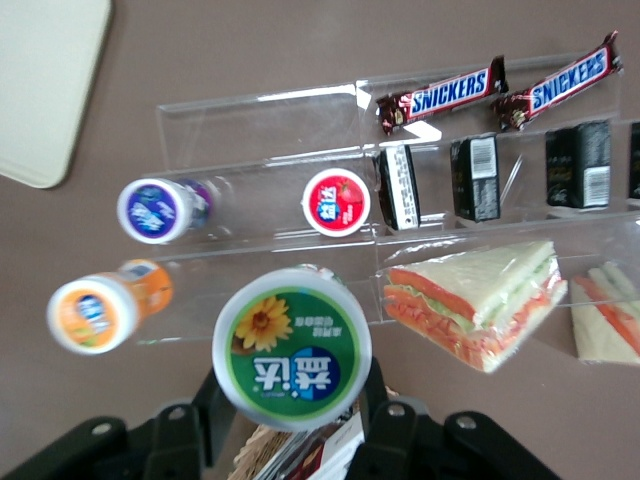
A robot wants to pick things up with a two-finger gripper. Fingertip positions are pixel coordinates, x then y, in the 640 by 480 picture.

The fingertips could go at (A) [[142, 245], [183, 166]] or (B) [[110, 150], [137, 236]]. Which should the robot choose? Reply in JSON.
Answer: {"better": "A", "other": "slips"}

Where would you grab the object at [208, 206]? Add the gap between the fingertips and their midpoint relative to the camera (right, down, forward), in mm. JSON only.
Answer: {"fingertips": [[159, 167], [174, 250]], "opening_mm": 75, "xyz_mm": [-141, -28, 345]}

